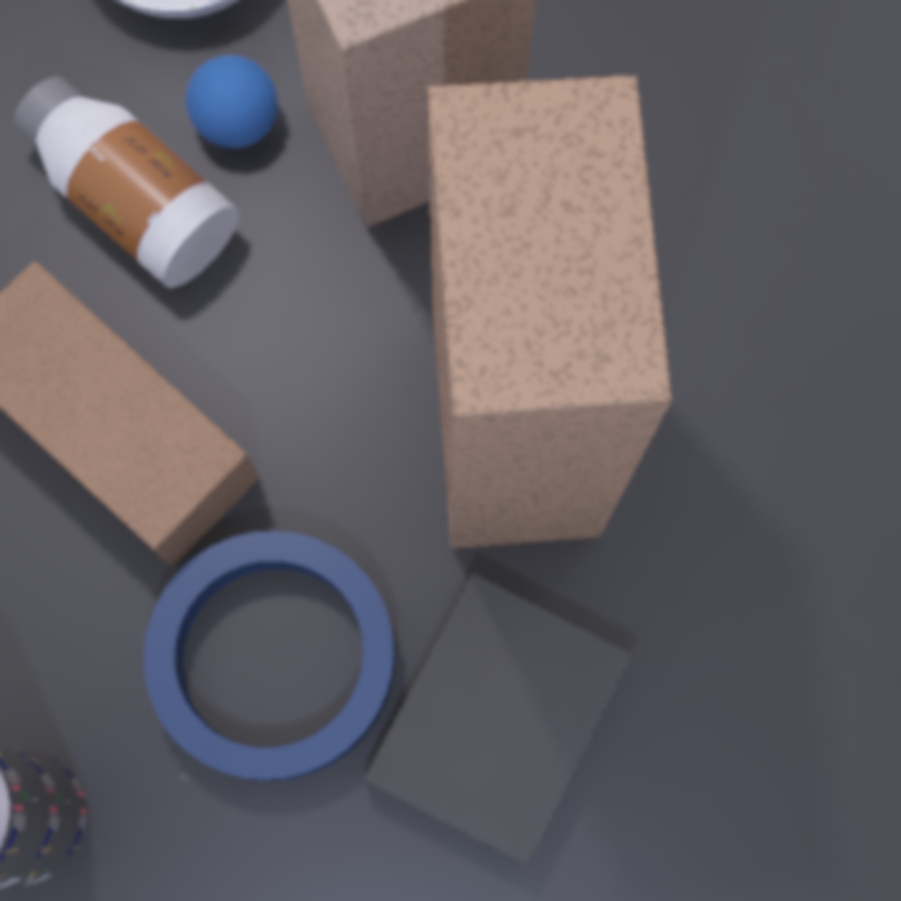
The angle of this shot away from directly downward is 13°.
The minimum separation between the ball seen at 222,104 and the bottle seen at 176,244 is 0.6 in.
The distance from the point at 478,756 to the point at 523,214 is 10.4 in.
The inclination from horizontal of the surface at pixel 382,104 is 90°.
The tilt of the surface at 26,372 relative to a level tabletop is 0°.
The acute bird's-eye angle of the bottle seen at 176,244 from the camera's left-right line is 42°.
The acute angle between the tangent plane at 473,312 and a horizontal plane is 0°.
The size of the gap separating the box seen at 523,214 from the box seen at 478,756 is 0.5 in.
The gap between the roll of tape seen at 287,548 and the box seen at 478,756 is 0.3 in.
